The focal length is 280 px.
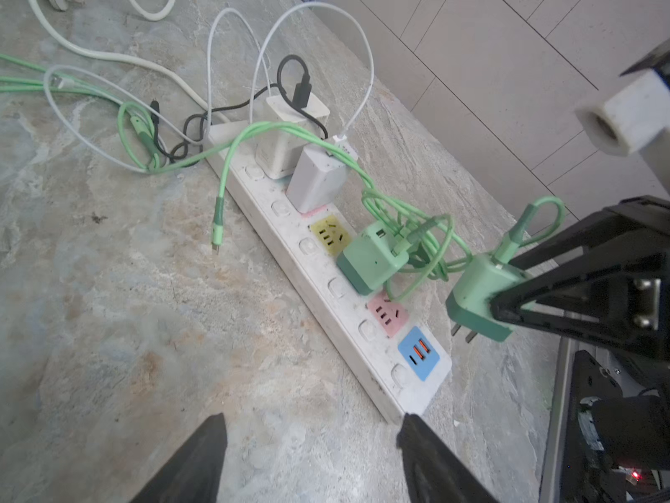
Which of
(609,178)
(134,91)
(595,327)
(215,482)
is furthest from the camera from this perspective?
(609,178)

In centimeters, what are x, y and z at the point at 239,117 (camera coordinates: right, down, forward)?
(-11.5, -14.7, 33.3)

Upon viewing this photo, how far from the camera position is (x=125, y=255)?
0.20 m

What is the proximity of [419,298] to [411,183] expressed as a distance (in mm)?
180

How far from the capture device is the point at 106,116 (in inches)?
9.97

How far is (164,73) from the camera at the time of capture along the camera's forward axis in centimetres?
30.4

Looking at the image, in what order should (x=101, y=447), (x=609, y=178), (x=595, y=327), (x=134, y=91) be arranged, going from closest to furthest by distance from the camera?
(x=101, y=447) < (x=595, y=327) < (x=134, y=91) < (x=609, y=178)

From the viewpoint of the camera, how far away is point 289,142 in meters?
0.24

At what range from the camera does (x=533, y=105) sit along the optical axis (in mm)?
506

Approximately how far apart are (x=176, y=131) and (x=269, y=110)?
0.12 m

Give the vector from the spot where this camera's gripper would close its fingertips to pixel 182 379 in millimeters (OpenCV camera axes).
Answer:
(-99, 28, 93)

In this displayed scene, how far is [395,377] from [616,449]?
288mm

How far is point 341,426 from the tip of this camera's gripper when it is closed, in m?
0.15

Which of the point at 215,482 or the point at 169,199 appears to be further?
the point at 169,199

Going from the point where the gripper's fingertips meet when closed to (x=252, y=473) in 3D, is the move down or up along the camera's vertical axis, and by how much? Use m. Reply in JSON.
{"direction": "down", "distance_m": 0.083}

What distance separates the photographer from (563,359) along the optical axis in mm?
398

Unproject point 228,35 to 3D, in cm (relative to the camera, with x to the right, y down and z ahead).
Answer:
(-15.3, -28.6, 40.4)

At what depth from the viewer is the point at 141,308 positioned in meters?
0.19

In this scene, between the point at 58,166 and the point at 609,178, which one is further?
the point at 609,178

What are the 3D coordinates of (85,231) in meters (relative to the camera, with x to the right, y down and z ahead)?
(-0.189, -0.015, 0.199)

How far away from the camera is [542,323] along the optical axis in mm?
187

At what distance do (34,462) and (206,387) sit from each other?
0.09m

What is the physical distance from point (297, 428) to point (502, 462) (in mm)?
213

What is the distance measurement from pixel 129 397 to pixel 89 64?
306mm

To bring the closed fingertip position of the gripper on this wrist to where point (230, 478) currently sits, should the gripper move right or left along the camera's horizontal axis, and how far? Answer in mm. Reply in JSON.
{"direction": "left", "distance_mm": 60}

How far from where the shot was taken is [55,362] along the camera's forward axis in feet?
0.52

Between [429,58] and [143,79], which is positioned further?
[429,58]
